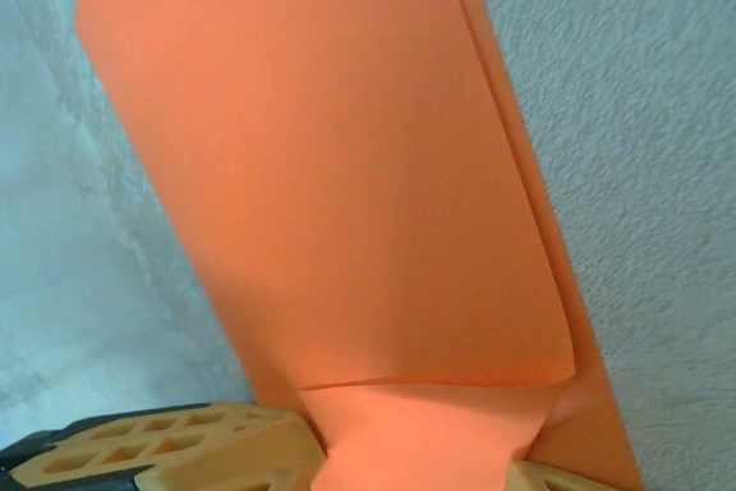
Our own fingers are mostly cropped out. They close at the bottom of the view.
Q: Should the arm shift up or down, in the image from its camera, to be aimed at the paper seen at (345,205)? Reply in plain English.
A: The answer is up.
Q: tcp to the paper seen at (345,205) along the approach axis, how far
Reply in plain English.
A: 2.2 centimeters in the pointing direction.
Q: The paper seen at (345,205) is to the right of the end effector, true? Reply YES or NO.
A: NO.
